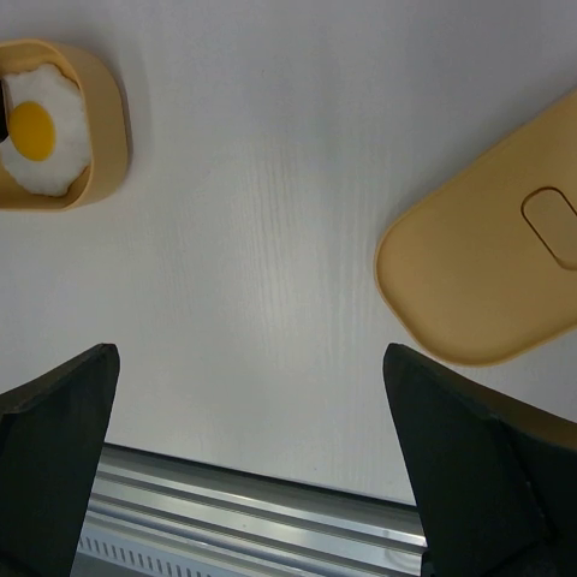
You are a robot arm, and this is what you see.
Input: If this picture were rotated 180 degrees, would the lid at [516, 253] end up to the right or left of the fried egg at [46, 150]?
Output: left
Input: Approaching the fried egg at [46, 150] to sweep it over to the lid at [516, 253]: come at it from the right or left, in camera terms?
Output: left
